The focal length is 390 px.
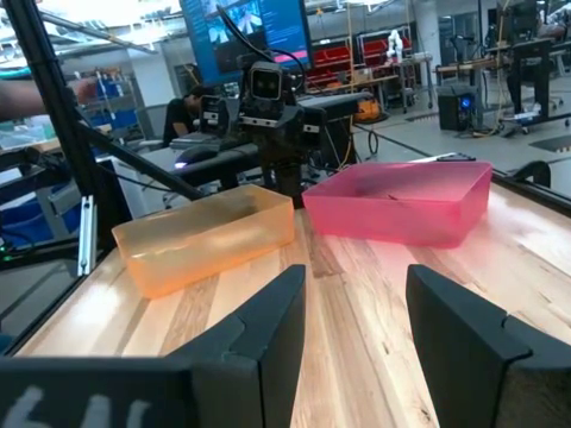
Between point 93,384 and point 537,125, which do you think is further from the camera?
point 537,125

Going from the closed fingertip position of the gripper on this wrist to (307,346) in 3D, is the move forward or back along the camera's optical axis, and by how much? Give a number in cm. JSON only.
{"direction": "forward", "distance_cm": 26.4}

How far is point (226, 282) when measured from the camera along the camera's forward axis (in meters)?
0.54

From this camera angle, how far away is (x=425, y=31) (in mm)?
4407

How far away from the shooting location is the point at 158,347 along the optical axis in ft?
1.40

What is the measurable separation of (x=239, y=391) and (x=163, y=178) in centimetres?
74.0

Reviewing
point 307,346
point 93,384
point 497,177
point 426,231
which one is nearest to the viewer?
point 93,384

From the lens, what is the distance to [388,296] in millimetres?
423

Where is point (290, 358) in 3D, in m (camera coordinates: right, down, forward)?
(0.001, 0.031, 0.081)

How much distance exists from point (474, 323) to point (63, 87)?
0.77 meters

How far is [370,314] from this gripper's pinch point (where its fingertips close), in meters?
0.31

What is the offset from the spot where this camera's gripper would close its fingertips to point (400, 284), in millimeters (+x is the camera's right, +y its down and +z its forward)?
(114, 64, 331)

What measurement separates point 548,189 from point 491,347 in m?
0.63

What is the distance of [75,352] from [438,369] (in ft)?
1.55

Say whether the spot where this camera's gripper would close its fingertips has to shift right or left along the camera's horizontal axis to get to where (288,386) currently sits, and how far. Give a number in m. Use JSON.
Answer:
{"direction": "left", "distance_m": 0.020}

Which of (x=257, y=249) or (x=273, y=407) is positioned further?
(x=257, y=249)

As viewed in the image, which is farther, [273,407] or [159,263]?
[159,263]

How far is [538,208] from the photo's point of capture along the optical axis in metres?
0.55

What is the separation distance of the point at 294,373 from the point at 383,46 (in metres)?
4.92

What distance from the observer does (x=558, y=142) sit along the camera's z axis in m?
2.97

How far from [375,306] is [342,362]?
0.09m

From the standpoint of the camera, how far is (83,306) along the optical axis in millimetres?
558

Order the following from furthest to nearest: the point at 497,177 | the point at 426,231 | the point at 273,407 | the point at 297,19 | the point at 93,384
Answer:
the point at 297,19, the point at 497,177, the point at 426,231, the point at 273,407, the point at 93,384

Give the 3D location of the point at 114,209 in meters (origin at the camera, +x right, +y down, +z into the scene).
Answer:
(-0.326, -0.008, 0.768)

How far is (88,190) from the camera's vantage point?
72.6 cm

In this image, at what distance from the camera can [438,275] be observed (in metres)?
0.09

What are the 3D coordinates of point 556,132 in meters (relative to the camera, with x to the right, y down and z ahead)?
(2.469, -0.746, 3.257)
